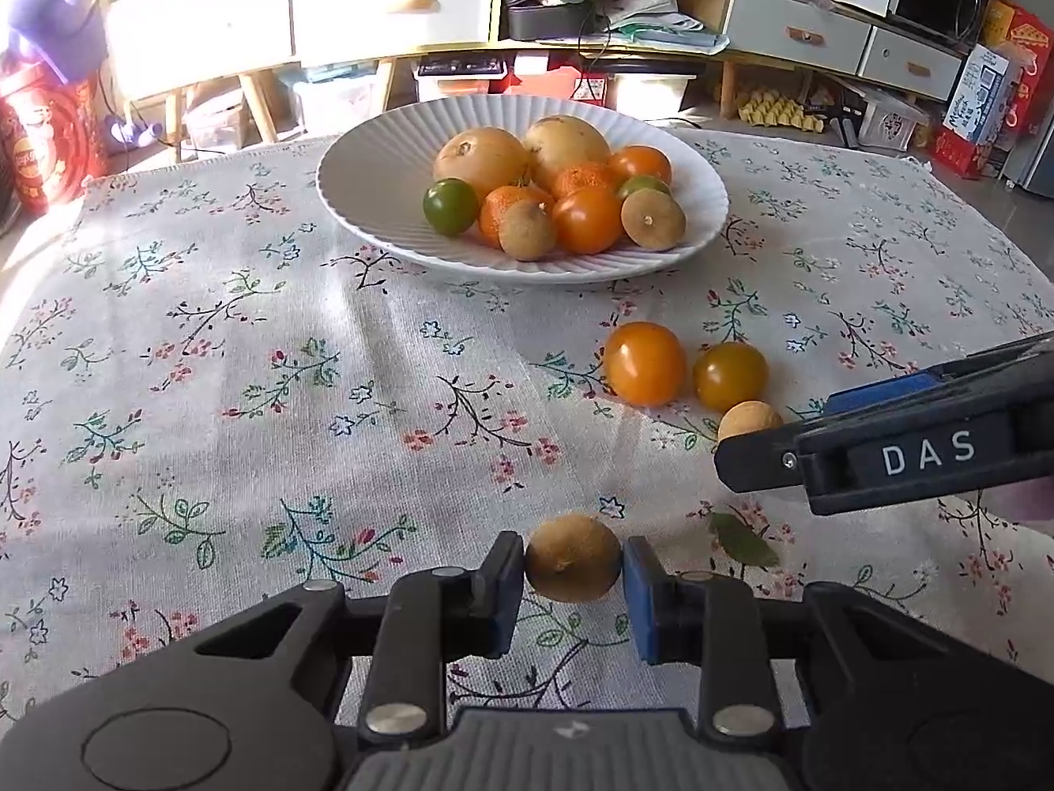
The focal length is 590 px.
Taking image rows numbered from the top, is the row of the round fruit near (574, 551) minus the row of the green tomato near (451, 205) negative or positive?
Answer:
positive
Suppose someone insists the round fruit near (574, 551) is not closer to the camera than the green tomato near (451, 205). Are they right or wrong?
Answer:
wrong
If the items were numbered upward starting from the bottom of the picture, which of the round fruit near (574, 551) or the green tomato near (451, 205) gets the larger number?
Answer:
the green tomato
